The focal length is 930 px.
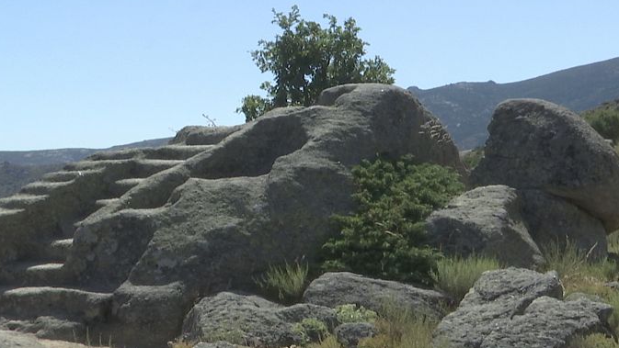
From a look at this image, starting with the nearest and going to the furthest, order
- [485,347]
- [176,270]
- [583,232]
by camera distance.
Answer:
1. [485,347]
2. [176,270]
3. [583,232]

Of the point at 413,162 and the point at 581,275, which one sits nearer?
the point at 581,275

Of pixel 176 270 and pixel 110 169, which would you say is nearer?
pixel 176 270

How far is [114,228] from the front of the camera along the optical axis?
1128 cm

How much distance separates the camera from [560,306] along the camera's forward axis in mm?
7554

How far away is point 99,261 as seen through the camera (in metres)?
11.1

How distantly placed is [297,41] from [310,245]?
1893 centimetres

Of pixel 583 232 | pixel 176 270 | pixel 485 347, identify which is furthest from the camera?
pixel 583 232

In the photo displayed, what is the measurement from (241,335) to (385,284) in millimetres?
1913

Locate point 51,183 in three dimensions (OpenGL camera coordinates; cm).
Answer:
(-374, -13, -1332)

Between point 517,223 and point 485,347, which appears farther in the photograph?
point 517,223

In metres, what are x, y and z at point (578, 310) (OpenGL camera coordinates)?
(2.14, -1.09, -7.45)

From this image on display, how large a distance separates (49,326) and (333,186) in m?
3.83

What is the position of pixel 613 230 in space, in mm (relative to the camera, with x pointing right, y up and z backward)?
(4312, -796, -13299)

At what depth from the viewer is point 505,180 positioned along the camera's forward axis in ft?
42.0

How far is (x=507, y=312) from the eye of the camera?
7.84m

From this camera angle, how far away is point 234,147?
496 inches

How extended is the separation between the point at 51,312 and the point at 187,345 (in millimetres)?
3465

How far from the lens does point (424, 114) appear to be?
13.6m

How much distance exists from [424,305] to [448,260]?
1062 millimetres

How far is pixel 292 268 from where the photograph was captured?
34.8ft

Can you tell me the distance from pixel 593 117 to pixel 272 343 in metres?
39.2

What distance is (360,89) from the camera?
13314 millimetres
